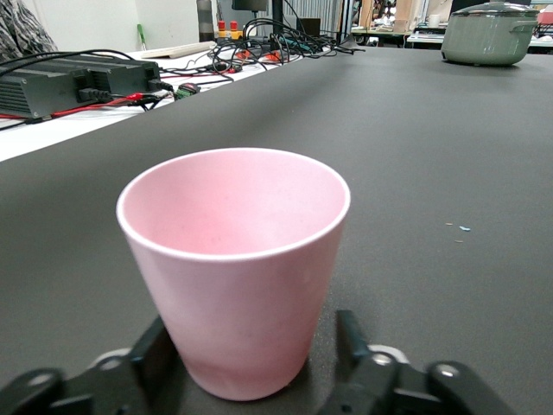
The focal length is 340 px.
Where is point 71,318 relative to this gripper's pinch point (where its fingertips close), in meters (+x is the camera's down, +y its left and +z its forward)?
(-0.009, 0.093, 0.000)

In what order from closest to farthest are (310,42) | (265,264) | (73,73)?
(265,264) → (73,73) → (310,42)

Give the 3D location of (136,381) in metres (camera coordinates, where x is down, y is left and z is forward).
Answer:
(0.052, 0.043, 0.101)

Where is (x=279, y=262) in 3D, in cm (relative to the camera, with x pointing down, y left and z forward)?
(1.3, 0.0, 8.4)

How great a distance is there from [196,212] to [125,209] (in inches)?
1.56

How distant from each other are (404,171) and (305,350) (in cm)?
24.2

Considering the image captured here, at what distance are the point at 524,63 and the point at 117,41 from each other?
8.214 feet

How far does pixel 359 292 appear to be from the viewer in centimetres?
18.3

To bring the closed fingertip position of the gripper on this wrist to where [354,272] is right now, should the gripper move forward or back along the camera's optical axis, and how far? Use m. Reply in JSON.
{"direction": "forward", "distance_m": 0.032}

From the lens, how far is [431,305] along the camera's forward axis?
0.175 meters

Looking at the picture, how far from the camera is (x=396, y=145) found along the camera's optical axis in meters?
0.389

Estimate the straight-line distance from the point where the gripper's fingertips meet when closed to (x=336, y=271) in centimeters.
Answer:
6.2

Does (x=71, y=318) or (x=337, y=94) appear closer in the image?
(x=71, y=318)

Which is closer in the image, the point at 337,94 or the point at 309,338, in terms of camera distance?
the point at 309,338

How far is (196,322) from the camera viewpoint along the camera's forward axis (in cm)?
9.8

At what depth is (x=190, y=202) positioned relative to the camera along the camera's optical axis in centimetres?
13.5

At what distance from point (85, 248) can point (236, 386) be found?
14.8cm

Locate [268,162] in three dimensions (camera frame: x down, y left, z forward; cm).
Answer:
(-2.0, 0.5, 13.9)

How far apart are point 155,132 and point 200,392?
359 mm

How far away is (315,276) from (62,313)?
0.468 feet

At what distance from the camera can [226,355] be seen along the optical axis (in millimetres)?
108

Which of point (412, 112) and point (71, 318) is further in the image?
point (412, 112)

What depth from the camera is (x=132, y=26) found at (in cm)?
251.7

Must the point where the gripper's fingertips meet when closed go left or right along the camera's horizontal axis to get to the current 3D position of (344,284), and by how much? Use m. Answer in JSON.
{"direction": "right", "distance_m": 0.047}

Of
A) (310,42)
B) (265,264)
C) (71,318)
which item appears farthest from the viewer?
(310,42)

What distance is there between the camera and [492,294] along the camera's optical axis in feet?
0.598

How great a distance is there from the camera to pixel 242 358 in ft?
0.358
